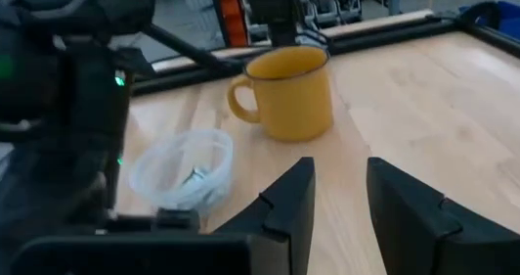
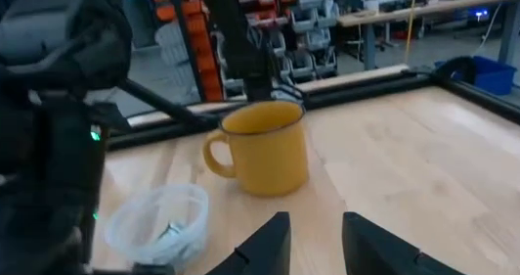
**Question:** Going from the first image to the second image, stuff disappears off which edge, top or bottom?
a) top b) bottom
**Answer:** b

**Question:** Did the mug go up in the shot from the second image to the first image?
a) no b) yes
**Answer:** b

